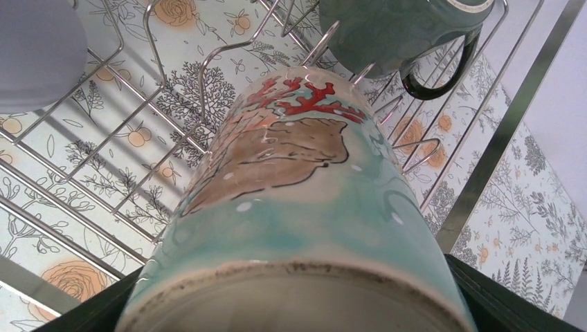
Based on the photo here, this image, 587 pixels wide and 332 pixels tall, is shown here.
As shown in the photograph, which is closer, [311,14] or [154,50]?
[154,50]

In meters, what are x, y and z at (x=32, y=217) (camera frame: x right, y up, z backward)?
(-0.159, -0.030, -0.178)

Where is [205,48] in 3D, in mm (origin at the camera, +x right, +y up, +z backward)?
(-67, 91, -222)

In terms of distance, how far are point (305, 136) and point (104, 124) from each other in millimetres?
172

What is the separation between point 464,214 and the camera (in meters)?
0.189

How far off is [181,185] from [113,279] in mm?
75

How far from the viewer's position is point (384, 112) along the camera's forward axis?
0.291 meters

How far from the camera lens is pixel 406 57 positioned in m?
0.209

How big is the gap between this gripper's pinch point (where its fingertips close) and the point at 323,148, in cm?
4.4

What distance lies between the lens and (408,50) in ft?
0.653

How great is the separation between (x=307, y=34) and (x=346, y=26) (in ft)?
0.191

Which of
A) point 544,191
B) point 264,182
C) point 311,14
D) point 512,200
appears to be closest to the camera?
point 264,182

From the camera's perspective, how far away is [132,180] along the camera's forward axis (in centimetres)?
20.1

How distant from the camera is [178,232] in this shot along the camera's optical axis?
0.062 metres

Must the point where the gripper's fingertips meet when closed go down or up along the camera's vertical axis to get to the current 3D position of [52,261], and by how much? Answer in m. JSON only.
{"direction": "down", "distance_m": 0.023}

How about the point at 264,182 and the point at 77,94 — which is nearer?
the point at 264,182

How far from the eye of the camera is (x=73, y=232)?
0.186 meters

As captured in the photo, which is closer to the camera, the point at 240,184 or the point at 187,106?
the point at 240,184

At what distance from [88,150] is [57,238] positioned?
0.189 feet

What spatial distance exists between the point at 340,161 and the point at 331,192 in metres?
0.014

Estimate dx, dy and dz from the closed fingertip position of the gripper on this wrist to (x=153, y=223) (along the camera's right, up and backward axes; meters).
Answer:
(-0.100, -0.004, -0.110)

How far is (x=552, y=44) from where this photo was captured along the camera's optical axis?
0.224 metres

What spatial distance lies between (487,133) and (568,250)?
0.781 feet

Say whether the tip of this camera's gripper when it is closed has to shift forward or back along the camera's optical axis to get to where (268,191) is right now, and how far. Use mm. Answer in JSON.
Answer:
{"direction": "back", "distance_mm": 35}

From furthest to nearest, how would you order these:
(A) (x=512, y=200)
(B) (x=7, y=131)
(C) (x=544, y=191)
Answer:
1. (C) (x=544, y=191)
2. (A) (x=512, y=200)
3. (B) (x=7, y=131)

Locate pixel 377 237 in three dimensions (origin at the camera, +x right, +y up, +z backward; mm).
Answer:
(15, -13, -54)

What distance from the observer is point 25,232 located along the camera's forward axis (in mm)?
177
